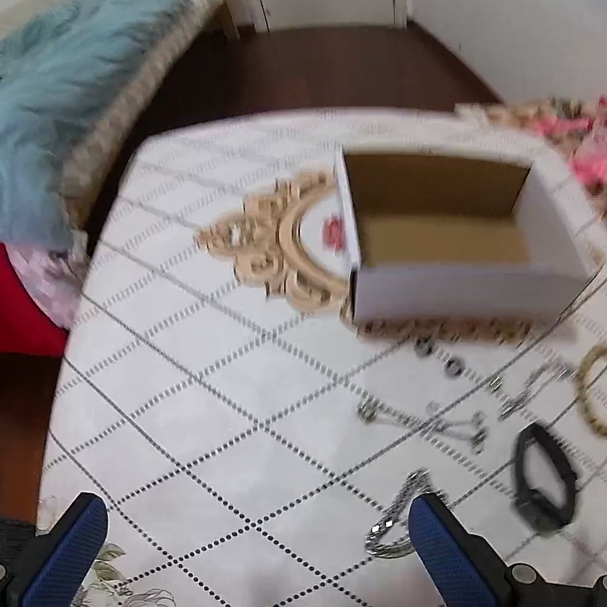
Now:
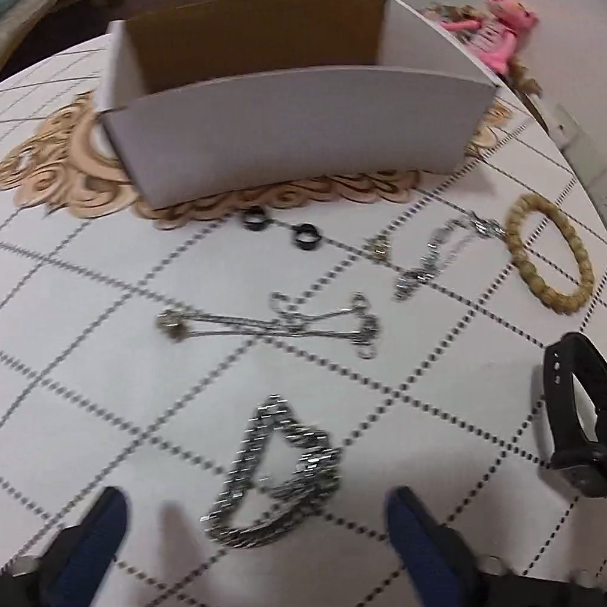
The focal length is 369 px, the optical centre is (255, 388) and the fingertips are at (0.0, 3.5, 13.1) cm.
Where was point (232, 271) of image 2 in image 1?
[407, 382]
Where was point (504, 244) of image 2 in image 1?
[574, 384]
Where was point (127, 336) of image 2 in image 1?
[333, 412]
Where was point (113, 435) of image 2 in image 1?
[315, 475]
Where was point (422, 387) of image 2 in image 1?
[503, 477]
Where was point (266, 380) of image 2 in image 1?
[417, 458]
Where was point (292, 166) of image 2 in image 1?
[454, 313]
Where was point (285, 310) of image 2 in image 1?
[435, 415]
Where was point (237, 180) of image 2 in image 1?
[417, 316]
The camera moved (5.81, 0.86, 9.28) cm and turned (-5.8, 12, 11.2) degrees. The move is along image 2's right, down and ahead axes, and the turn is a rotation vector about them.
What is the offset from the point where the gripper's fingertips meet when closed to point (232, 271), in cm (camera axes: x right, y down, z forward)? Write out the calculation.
In image 1: (407, 382)
Lens distortion: too large to triangulate
Estimated depth ≈ 16.0 cm
Right of the camera ≈ -1.0 cm
Down from the camera ≈ -5.3 cm
From the fingertips = (right, down, depth) - fingertips = (-1.0, -5.3, 16.0) - (0.0, 3.5, 13.1) = (-1.0, -8.8, 2.9) cm
Is that point where the fingertips would close? no
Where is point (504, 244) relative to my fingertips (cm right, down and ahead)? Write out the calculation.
In image 1: (574, 384)
Lens distortion: too large to triangulate
Estimated depth ≈ 15.7 cm
Right of the camera ≈ 13.7 cm
Down from the camera ≈ -7.9 cm
From the fingertips = (right, down, depth) - fingertips = (13.7, -7.9, 15.7) - (0.0, 3.5, 13.1) = (13.7, -11.4, 2.6) cm
Is that point where the fingertips would close? no
